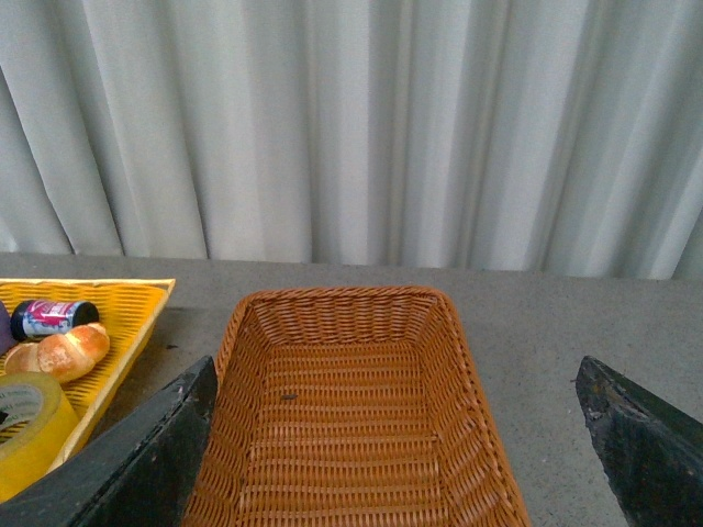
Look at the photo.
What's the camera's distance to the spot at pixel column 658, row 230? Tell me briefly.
The spot at pixel column 658, row 230 appears at a camera distance of 643 millimetres.

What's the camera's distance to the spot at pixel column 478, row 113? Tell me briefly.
The spot at pixel column 478, row 113 appears at a camera distance of 600 millimetres.

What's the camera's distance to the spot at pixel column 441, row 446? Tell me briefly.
The spot at pixel column 441, row 446 appears at a camera distance of 382 millimetres.

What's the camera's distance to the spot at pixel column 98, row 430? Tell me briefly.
The spot at pixel column 98, row 430 appears at a camera distance of 416 millimetres.

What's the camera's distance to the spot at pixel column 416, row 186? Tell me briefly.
The spot at pixel column 416, row 186 appears at a camera distance of 656 millimetres.

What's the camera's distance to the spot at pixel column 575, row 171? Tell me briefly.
The spot at pixel column 575, row 171 appears at a camera distance of 637 millimetres.

